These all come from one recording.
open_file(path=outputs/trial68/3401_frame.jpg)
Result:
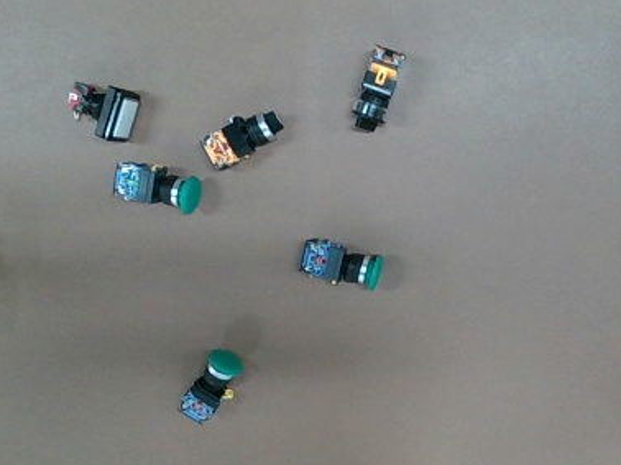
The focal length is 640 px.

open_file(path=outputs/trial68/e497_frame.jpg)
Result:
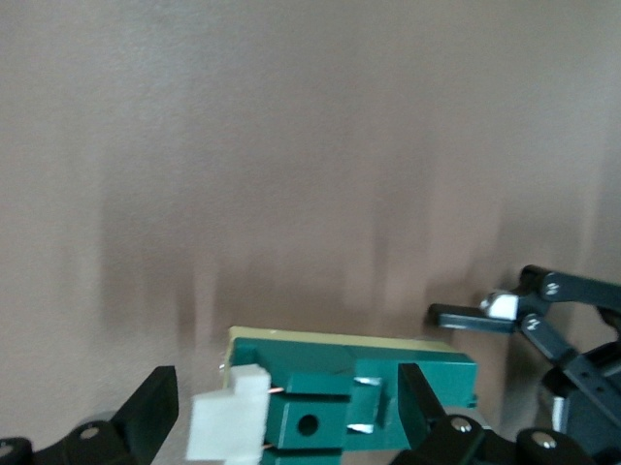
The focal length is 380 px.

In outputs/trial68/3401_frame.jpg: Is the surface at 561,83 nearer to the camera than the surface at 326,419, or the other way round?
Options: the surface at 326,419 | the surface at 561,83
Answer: the surface at 561,83
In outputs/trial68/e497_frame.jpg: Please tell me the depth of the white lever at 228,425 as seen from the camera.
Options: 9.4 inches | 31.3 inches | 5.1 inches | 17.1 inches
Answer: 5.1 inches
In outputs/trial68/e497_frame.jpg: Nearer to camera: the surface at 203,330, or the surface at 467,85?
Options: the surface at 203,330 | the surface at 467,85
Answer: the surface at 203,330
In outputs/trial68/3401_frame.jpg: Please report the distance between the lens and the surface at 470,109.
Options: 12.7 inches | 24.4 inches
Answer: 24.4 inches
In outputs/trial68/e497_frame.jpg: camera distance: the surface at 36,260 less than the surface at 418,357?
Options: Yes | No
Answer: Yes
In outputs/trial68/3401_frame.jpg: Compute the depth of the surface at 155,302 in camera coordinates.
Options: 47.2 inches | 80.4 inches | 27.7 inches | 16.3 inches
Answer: 27.7 inches
